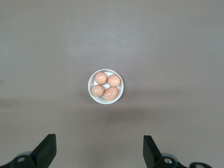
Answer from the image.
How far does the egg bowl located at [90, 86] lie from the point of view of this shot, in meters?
0.514m.
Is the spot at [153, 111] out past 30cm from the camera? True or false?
True.
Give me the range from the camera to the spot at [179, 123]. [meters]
0.547m.
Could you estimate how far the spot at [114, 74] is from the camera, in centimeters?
50.1cm.
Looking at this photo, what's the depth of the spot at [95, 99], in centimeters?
51.1cm.
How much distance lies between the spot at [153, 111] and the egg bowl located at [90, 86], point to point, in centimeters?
24.9cm.
